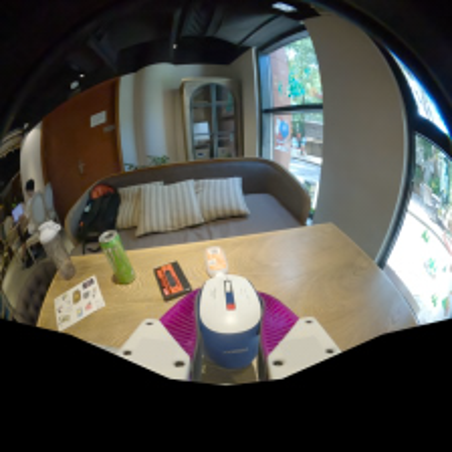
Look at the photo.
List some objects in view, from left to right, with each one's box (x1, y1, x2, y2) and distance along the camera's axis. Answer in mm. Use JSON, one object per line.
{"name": "gray sofa", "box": [65, 157, 311, 254], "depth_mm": 1320}
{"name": "black backpack", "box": [77, 184, 121, 254], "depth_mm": 1086}
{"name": "green drink can", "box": [99, 230, 135, 285], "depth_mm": 366}
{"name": "striped pillow", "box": [117, 184, 151, 230], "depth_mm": 1174}
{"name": "striped pillow", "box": [135, 180, 204, 236], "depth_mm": 1146}
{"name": "orange and black cassette", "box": [153, 262, 192, 301], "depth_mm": 422}
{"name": "glass door cabinet", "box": [182, 79, 242, 161], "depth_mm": 2044}
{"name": "striped pillow", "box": [196, 178, 250, 222], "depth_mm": 1198}

